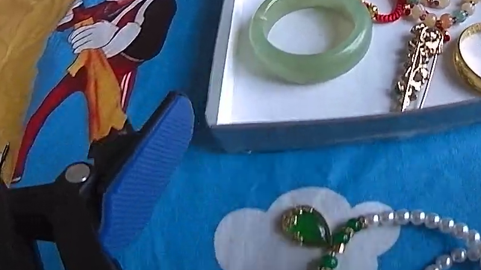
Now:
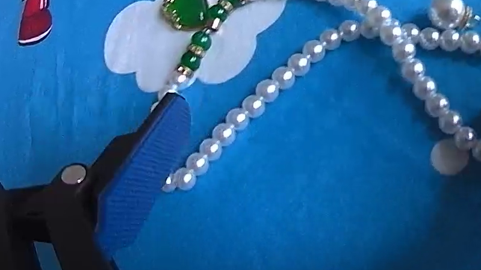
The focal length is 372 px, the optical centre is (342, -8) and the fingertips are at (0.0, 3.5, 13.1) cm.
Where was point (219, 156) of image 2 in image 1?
out of view
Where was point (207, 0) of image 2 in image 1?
[328, 224]
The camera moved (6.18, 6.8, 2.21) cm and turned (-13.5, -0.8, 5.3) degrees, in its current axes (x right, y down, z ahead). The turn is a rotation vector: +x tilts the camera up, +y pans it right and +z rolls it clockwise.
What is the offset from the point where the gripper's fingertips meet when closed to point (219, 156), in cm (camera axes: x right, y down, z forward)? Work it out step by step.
Match in image 1: out of view, so can't triangulate
Estimated depth ≈ 11.4 cm
Right of the camera ≈ -4.2 cm
Down from the camera ≈ 5.6 cm
From the fingertips = (right, down, depth) - fingertips = (-4.2, 5.6, 11.4) - (0.0, 3.5, 13.1) = (-4.2, 2.1, -1.7) cm
Would the fingertips close on that exact spot? maybe
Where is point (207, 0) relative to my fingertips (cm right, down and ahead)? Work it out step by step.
Match in image 1: (328, 224)
Lens distortion: large, but it has little effect on this depth
Without the rotation = (328, 224) rotated by (13.5, 0.8, -5.3) degrees = (350, 116)
Parallax in x = 350 - 207 = 143 px
Pixels from centre = 350 - 342 = 8 px
Depth = (focal length · move right - pixels from centre · move ahead) / parallax = (372 · 6.18 - 8 · 2.21) / 143 = (2298.96 - 17.68) / 143 = 2281.28 / 143 = 16.0 cm
Right of the camera ≈ -6.0 cm
Down from the camera ≈ 0.4 cm
From the fingertips = (right, down, depth) - fingertips = (-6.0, 0.4, 16.0) - (0.0, 3.5, 13.1) = (-6.0, -3.1, 2.9) cm
Would the fingertips close on that exact spot? no
